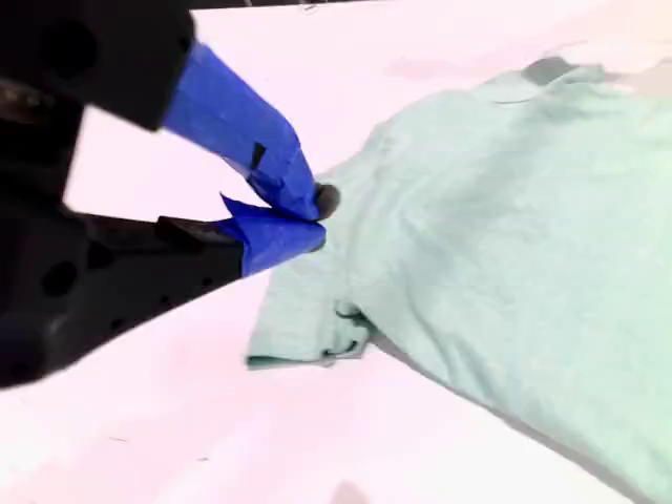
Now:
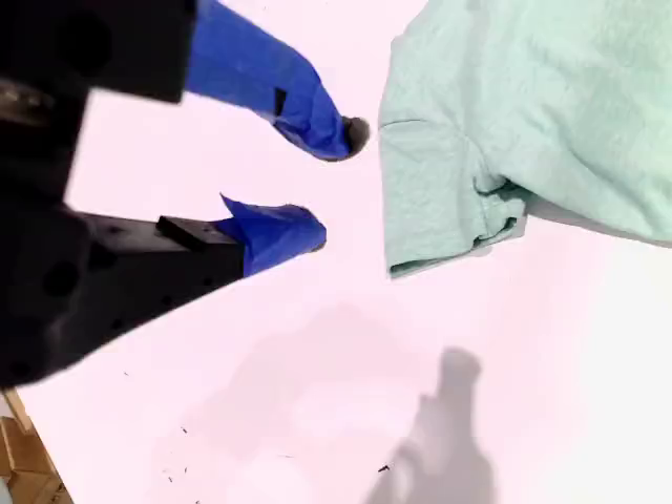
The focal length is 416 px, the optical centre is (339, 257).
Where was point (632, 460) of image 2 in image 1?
[388, 463]
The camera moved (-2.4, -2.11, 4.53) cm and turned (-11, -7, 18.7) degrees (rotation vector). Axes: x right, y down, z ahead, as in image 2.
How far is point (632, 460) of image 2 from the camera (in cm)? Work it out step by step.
Same point in image 1: (388, 463)
Lens distortion: small
Corrected for the turn = (388, 463) rotated by (11, 7, -18.7) degrees = (484, 344)
Parallax in x = 484 - 632 = -148 px
Pixels from centre = 484 - 339 = 145 px
Depth = (focal length · move right - pixels from centre · move ahead) / parallax = (416 · (-2.4) - 145 · 4.53) / (-148) = (-998.4 - 656.85) / (-148) = -1655.25 / (-148) = 11.2 cm
